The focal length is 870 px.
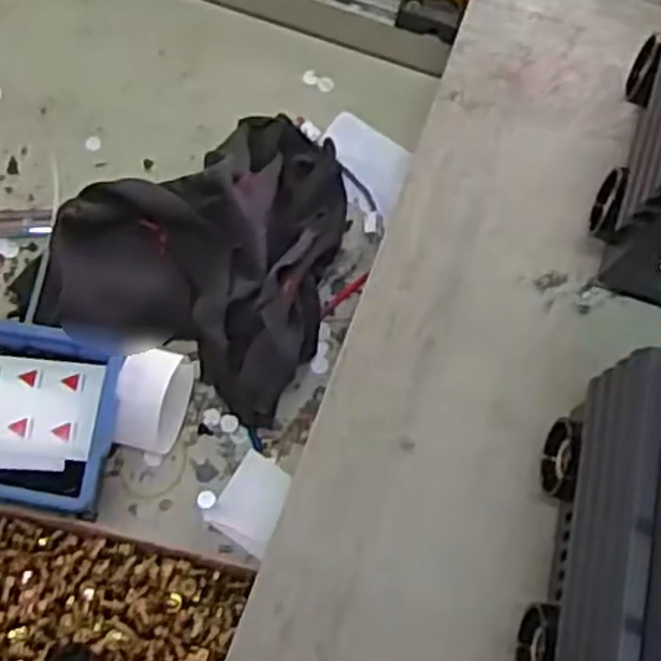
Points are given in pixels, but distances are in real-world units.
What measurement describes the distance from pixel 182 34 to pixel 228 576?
0.367 meters

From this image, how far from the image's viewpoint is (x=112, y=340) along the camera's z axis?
508 millimetres

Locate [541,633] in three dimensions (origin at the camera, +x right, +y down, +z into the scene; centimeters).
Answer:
(9.1, 13.2, 38.2)

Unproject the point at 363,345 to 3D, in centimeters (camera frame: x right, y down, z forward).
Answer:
(1.7, 0.8, 46.5)

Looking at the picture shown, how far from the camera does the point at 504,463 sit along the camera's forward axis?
453 millimetres

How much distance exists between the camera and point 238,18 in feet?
1.969

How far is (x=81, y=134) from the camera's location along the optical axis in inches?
22.66

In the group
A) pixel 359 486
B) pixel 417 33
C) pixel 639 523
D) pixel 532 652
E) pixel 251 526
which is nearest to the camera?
pixel 639 523

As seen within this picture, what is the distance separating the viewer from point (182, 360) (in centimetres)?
49.5

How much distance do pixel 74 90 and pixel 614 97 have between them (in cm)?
34.9

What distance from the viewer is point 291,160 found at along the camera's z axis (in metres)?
0.558

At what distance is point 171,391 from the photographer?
49.1cm

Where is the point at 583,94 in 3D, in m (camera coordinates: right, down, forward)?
(0.148, -0.138, 0.521)

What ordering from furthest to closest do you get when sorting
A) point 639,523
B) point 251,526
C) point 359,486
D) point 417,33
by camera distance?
point 417,33, point 251,526, point 359,486, point 639,523

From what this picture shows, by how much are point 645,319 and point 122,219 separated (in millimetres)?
307

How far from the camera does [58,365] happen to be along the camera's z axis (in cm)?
49.3

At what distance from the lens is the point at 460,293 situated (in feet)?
1.577

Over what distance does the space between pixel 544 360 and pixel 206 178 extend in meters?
0.233

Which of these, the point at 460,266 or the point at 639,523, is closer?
the point at 639,523

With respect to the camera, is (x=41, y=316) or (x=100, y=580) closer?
(x=100, y=580)

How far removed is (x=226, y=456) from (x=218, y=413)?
27mm

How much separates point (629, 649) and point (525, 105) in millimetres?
320

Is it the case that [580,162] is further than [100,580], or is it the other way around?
[580,162]
